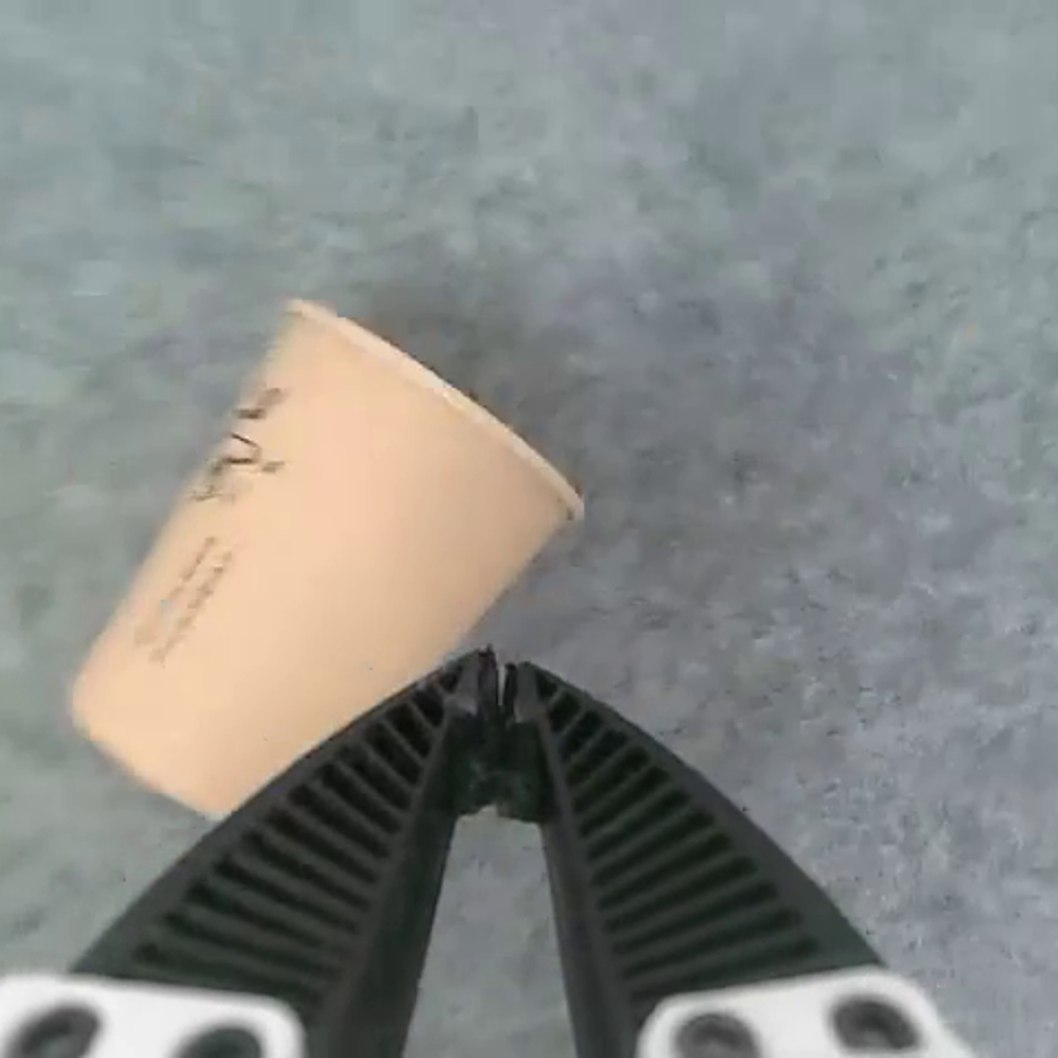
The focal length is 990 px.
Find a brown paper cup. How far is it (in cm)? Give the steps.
Pixel: (364, 512)
Endpoints: (177, 798), (449, 389)
Size in pixels = √((449 - 177)² + (798 - 389)²) = 491 px
True size ≈ 9.2 cm
Depth = focal length × true size / size in pixels = 990 × 9.2 / 491 = 18.5 cm
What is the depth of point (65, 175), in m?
0.267
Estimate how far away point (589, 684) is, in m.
0.253
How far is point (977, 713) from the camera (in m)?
0.273
